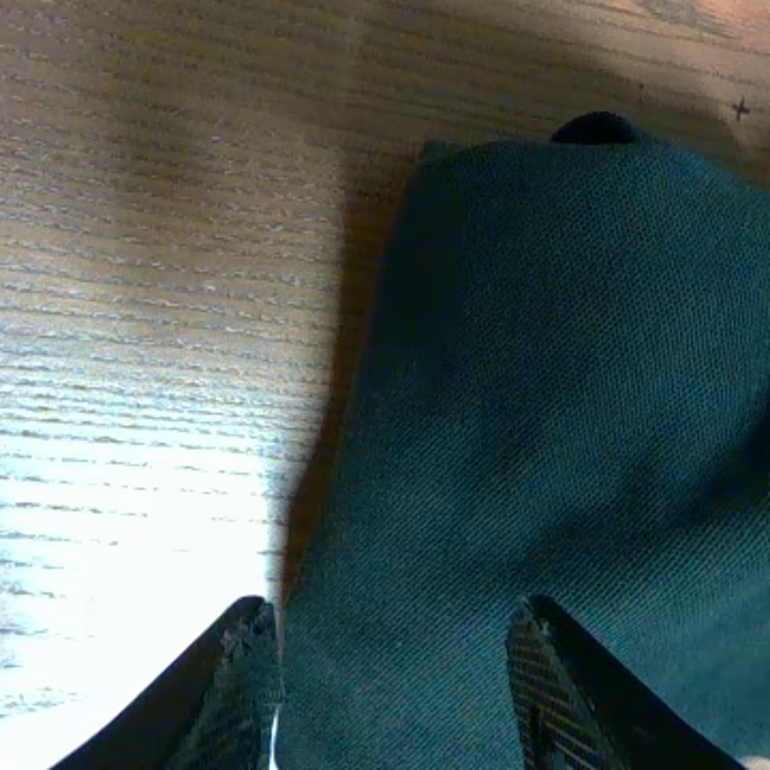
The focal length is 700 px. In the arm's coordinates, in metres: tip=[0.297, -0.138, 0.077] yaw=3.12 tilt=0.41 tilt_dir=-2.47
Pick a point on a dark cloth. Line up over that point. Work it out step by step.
Dark cloth: at (713, 418)
Where the gripper would land: (285, 451)
Error right in the picture: about 0.073 m
Error up in the picture: about 0.020 m
Picture right, in the arm's axes = (cos(yaw), sin(yaw)) = (cos(3.12), sin(3.12)) = (-1.000, 0.022)
Picture up, in the arm's axes = (-sin(yaw), cos(yaw)) = (-0.022, -1.000)
Move = error right * picture right + error up * picture up = 0.073 * (-1.000, 0.022) + 0.020 * (-0.022, -1.000) = (-0.073, -0.018) m
Target = tip + move = (0.297, -0.138) + (-0.073, -0.018) = (0.224, -0.156) m
Distance to move = sqrt((-0.073)^2 + (-0.018)^2) = 0.075 m
Lined up already (within 0.02 m)? 0.075 >= 0.02, so no
